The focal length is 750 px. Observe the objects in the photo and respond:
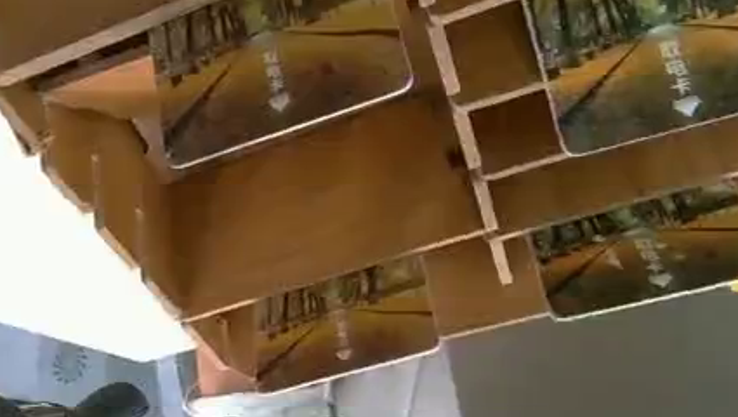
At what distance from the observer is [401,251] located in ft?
0.713

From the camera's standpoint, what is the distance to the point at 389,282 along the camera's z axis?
216mm

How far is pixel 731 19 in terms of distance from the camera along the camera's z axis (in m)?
0.173

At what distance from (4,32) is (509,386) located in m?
0.300

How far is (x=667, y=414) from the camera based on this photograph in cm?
35.8

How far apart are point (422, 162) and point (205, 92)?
0.290ft

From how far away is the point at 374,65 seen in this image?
146mm

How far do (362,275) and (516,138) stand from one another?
0.057m

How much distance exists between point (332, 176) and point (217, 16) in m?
0.085

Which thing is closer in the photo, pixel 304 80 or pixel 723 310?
pixel 304 80

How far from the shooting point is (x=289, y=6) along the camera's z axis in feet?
0.508

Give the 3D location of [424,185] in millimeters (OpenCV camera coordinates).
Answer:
(15, -7, 223)

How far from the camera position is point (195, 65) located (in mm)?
156

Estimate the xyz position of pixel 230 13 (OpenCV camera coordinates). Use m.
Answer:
(-0.030, -0.041, 0.158)

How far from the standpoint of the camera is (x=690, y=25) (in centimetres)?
17.4

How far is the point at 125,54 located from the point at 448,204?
3.84 inches

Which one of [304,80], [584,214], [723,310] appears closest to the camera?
[304,80]

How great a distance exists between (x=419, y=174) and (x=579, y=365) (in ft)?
0.647

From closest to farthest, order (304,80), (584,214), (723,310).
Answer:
(304,80) < (584,214) < (723,310)

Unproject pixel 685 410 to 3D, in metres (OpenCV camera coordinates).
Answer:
(0.137, 0.090, 0.356)

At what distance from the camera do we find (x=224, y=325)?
0.817ft
